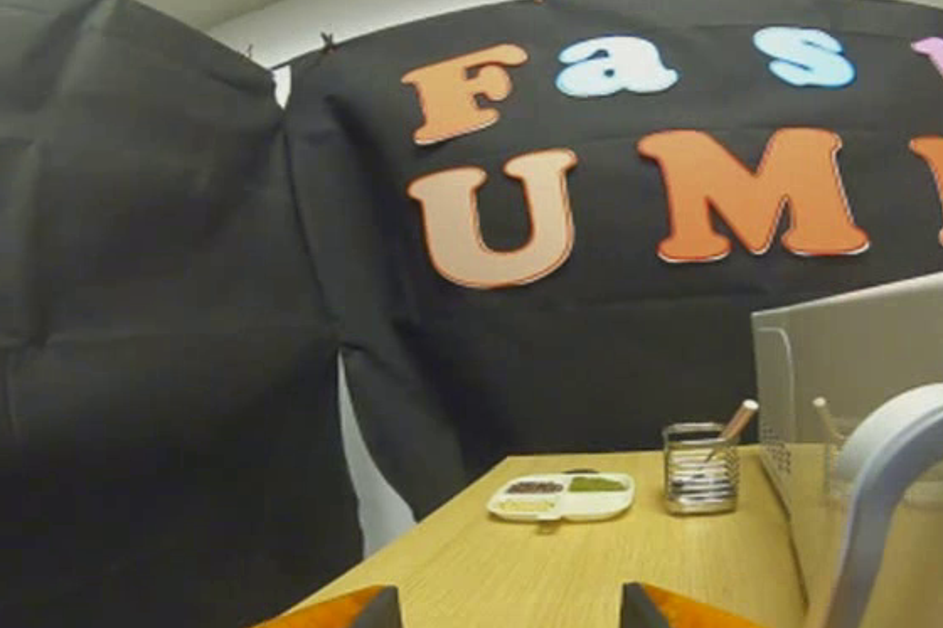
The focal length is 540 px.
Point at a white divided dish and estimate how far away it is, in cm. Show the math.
Position in the image: (517, 505)
Endpoints: (492, 496), (633, 496)
Size in pixels = 633 − 492 = 141 px
Physical size ≈ 17.8 cm
Depth = focal length × physical size ÷ size in pixels = 540 × 17.8 ÷ 141 = 68.2 cm
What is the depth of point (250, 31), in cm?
126.2
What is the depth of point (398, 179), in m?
1.071
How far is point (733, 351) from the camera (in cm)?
94.4
